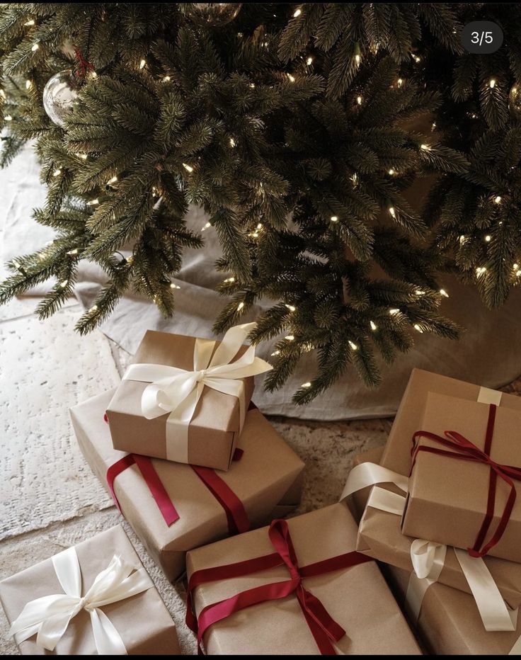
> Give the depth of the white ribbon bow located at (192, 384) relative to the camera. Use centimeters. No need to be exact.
128 cm
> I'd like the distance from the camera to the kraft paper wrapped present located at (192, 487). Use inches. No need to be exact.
50 in
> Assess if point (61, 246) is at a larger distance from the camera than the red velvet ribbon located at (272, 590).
yes
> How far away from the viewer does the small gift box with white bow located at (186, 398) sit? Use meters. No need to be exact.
1.26 m
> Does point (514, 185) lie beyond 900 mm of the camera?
yes
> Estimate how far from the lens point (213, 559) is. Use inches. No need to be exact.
47 in
